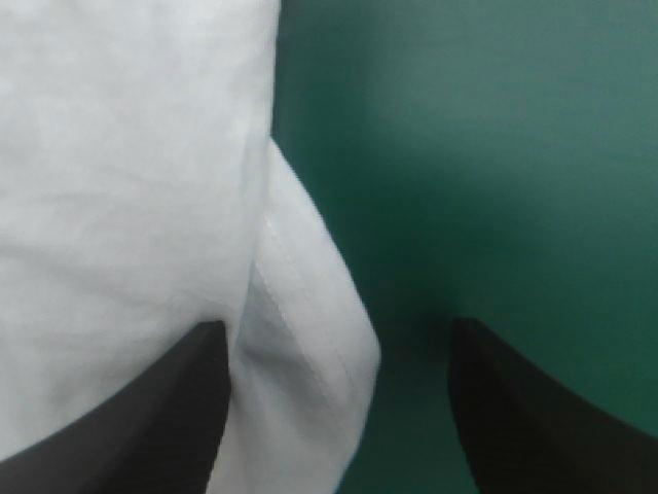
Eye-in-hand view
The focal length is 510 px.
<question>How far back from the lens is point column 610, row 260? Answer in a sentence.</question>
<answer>Relative to the camera, point column 610, row 260 sits at a depth of 12.4cm.</answer>
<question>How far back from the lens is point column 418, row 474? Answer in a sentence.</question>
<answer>Relative to the camera, point column 418, row 474 sits at a depth of 14.7cm.</answer>
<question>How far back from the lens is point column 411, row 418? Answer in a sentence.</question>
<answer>Relative to the camera, point column 411, row 418 sits at a depth of 14.0cm.</answer>
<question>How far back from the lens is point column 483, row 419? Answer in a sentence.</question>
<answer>Relative to the camera, point column 483, row 419 sits at a depth of 9.9cm.</answer>
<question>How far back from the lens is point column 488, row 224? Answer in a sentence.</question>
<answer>Relative to the camera, point column 488, row 224 sits at a depth of 12.1cm.</answer>
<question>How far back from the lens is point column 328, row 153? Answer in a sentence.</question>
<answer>Relative to the camera, point column 328, row 153 sits at a depth of 11.4cm.</answer>
